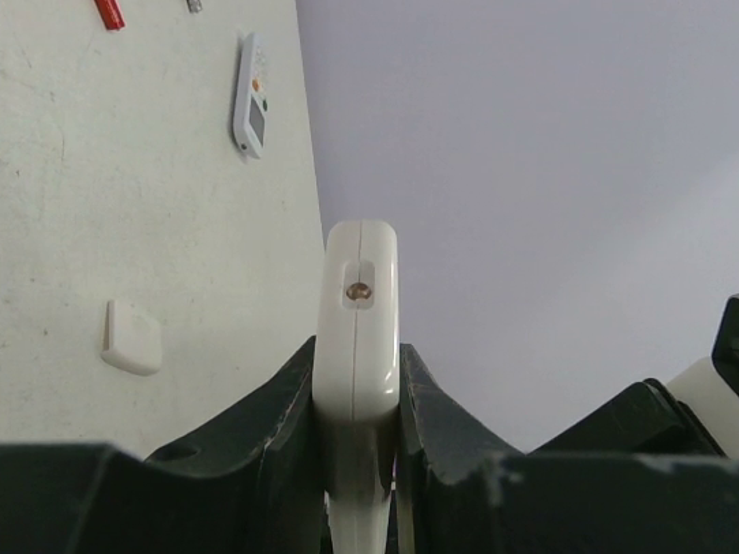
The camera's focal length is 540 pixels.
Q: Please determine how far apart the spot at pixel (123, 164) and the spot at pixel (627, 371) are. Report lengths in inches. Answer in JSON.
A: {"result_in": 29.1}
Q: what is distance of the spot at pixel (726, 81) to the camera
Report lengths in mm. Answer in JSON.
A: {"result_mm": 783}
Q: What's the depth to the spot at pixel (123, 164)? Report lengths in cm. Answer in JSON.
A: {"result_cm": 33.3}
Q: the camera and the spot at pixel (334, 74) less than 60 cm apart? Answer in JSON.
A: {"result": false}
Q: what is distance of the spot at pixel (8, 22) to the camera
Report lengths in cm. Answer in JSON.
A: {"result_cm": 25.6}
